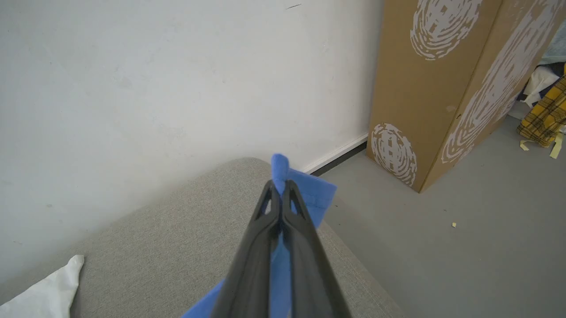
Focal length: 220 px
| grey floor position in the image | <464, 242> |
| range to the spot at <434, 253> (mm) | 583 |
| distance camera to the spot at <41, 204> (mm) | 432 |
